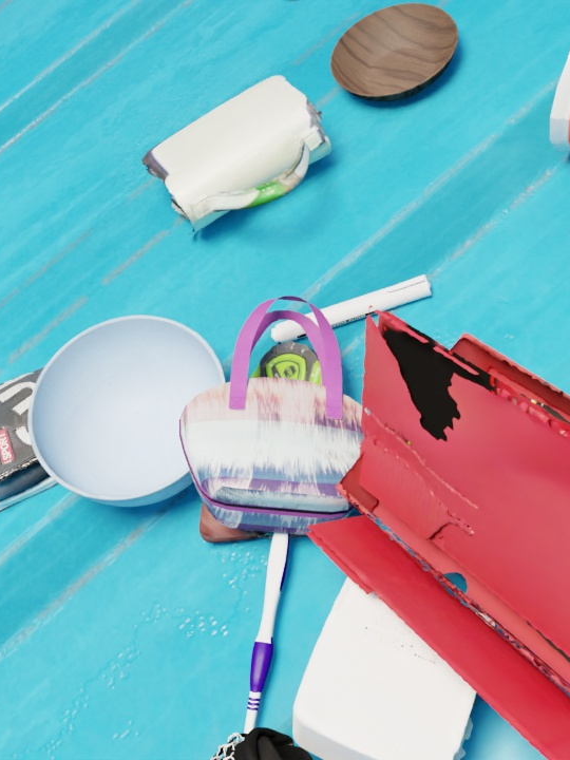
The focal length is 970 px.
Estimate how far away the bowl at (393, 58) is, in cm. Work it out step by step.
Edge pixels: (332, 51), (455, 51)
Actual span: about 11.4 cm
Span in pixels = 455 - 332 = 123 px
Depth = focal length * actual span / span in pixels = 970 * 11.4 / 123 = 89.9 cm
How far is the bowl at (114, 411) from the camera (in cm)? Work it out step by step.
Edge pixels: (37, 380), (224, 379)
Actual span: about 14.3 cm
Span in pixels = sqrt((224 - 37)^2 + (380 - 379)^2) = 187 px
Depth = focal length * actual span / span in pixels = 970 * 14.3 / 187 = 74.2 cm
